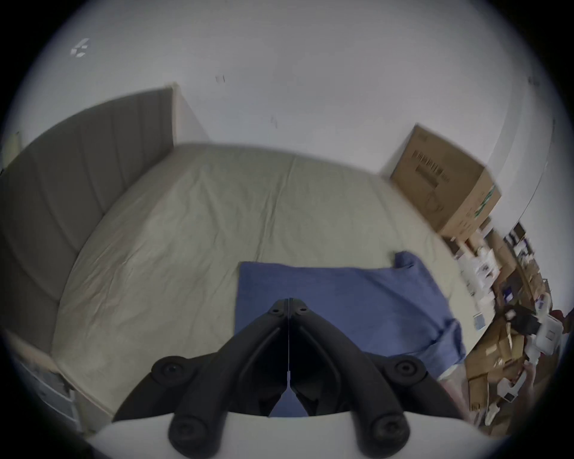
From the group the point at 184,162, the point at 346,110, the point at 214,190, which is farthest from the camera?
the point at 346,110

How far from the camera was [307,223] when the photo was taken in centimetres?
50.1

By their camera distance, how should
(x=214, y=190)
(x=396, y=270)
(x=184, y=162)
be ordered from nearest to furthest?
(x=396, y=270), (x=214, y=190), (x=184, y=162)

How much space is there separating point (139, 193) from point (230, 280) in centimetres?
47.3

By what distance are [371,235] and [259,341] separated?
22.13 inches

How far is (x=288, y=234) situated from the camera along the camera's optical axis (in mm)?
454

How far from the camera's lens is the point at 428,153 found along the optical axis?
75.7cm

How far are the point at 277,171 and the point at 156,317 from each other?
661mm

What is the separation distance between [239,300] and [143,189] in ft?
1.723

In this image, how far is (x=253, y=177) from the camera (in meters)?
0.626

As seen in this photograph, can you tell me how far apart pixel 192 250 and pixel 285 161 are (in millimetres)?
641

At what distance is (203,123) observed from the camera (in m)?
0.771

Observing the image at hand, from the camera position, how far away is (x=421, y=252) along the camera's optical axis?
0.553 m

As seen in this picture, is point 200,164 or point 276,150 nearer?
point 200,164

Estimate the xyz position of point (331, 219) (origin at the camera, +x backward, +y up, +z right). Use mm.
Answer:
(-548, 36, 147)

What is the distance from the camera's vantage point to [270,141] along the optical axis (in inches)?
35.69

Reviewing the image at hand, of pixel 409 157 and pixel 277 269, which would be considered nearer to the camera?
pixel 277 269

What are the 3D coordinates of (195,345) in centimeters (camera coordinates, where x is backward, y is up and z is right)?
(-22.0, -19.8, -15.8)

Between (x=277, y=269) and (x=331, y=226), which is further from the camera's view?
(x=331, y=226)

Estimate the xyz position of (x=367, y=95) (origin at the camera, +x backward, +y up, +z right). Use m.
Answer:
(-0.708, 0.780, 0.466)

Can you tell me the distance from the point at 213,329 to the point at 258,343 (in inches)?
9.99

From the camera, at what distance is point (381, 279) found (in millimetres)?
408

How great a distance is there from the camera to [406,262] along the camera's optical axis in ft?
1.541
